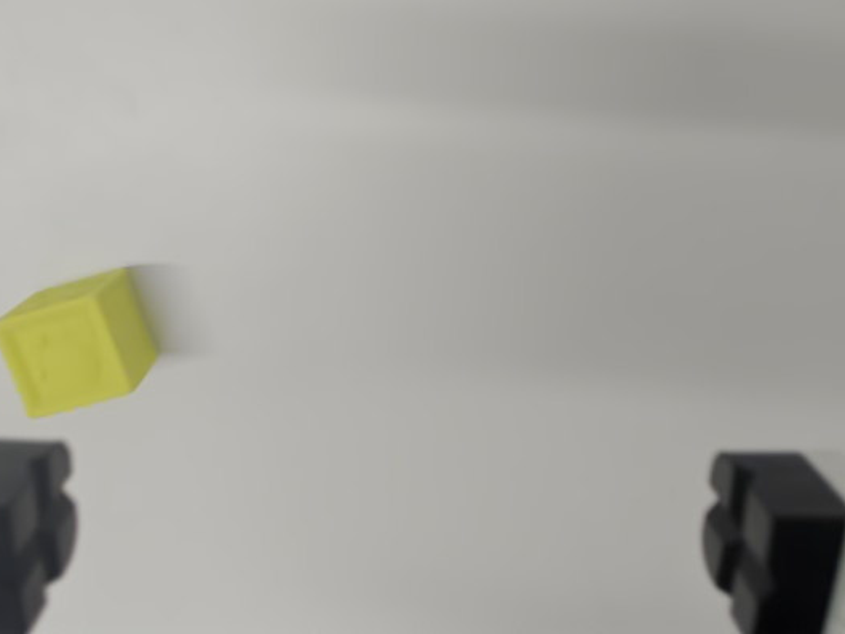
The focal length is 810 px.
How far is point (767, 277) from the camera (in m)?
0.458
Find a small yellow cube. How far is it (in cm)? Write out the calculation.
Location: (77, 342)
Opposite edges: (56, 288), (96, 401)
Size in the image = √((96 - 56)² + (401 - 288)²) = 120 px
Real size ≈ 6.3 cm
Distance from the camera = focal length × real size / size in the image = 810 × 6.3 / 120 = 42.5 cm
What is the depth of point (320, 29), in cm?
42.0
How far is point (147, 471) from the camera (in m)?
0.476
